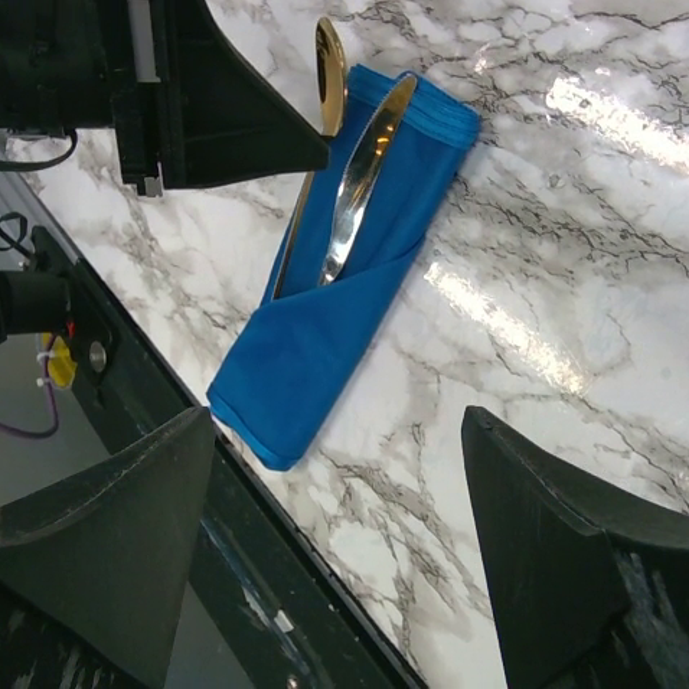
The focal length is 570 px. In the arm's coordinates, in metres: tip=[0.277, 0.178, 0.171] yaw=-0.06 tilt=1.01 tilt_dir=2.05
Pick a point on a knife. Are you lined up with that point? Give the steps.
Knife: pixel (362, 170)
Spot straight below the gripper: (552, 371)
Offset right in the picture ≈ -0.102 m
Offset up in the picture ≈ 0.107 m
Picture right, in the arm's axes = (cos(yaw), sin(yaw)) = (cos(-0.06), sin(-0.06)) = (0.998, -0.060)
Picture up, in the arm's axes = (-sin(yaw), cos(yaw)) = (0.060, 0.998)
Move = offset right * picture right + offset up * picture up = -0.102 * (0.998, -0.060) + 0.107 * (0.060, 0.998) = (-0.095, 0.113) m
New position = tip + move = (0.277, 0.178) + (-0.095, 0.113) = (0.182, 0.291) m
Distance to move = sqrt((-0.095)^2 + 0.113^2) = 0.148 m
Lined up (within 0.02 m)? 0.148 >= 0.02, so no
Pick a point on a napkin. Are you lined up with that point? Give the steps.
Napkin: pixel (289, 365)
Spot straight below the gripper: (552, 371)
Offset right in the picture ≈ -0.158 m
Offset up in the picture ≈ -0.003 m
Picture right, in the arm's axes = (cos(yaw), sin(yaw)) = (cos(-0.06), sin(-0.06)) = (0.998, -0.060)
Picture up, in the arm's axes = (-sin(yaw), cos(yaw)) = (0.060, 0.998)
Move = offset right * picture right + offset up * picture up = -0.158 * (0.998, -0.060) + (-0.003) * (0.060, 0.998) = (-0.158, 0.006) m
New position = tip + move = (0.277, 0.178) + (-0.158, 0.006) = (0.119, 0.184) m
Distance to move = sqrt((-0.158)^2 + 0.006^2) = 0.158 m
Lined up (within 0.02 m)? 0.158 >= 0.02, so no
